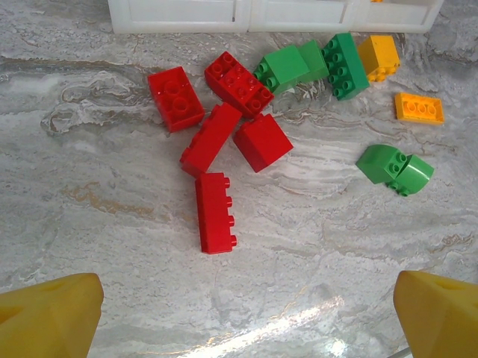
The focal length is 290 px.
If this photo were cut into a left photo and a right photo, which one, right or left, would the green brick at pixel (x=347, y=78) mostly be missing from?
Left
If the robot was trying to centre the green brick at pixel (x=347, y=78), did its aim overshoot to the right?
No
If I tell someone standing where the camera is to look left of the red block at pixel (x=175, y=97) to find the orange lego at pixel (x=414, y=108), is that correct advice?
No
If the arm slides the red block at pixel (x=175, y=97) to the right in the image, does that move it away from or toward the orange lego at pixel (x=414, y=108)?
Toward
